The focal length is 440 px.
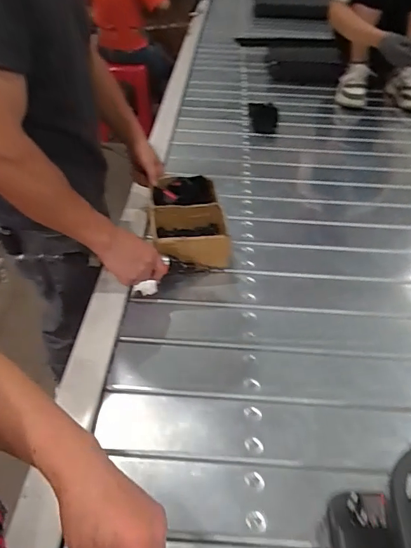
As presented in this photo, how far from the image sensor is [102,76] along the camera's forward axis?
96.3 cm

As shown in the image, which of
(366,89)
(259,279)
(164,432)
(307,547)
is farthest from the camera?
(366,89)

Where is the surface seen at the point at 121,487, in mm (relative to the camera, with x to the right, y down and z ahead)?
(-62, 157, 323)

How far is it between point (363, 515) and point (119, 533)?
32.4cm

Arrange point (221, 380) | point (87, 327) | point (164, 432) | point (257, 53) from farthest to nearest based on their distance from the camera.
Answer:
point (257, 53), point (87, 327), point (221, 380), point (164, 432)

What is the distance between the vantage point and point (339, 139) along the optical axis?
161.8cm

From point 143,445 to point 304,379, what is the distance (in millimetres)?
277

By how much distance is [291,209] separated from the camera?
114.0cm

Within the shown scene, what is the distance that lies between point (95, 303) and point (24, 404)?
49.8cm

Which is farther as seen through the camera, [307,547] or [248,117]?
[248,117]

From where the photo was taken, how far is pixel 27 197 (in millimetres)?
653

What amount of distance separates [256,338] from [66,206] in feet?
1.283

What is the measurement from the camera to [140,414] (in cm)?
65.7

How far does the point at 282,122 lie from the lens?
1649 mm

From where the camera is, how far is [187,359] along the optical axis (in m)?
0.741

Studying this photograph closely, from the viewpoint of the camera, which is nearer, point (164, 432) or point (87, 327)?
point (164, 432)

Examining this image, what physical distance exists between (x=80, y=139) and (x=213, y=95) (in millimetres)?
1006

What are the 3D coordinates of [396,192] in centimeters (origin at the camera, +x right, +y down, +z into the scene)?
(54.7, -23.3, 124.9)

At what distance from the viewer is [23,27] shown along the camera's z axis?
0.678 m

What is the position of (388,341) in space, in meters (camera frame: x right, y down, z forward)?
(0.332, 0.122, 0.794)

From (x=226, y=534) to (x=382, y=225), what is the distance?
851mm

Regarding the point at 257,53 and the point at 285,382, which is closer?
the point at 285,382

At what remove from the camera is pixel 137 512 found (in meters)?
0.306
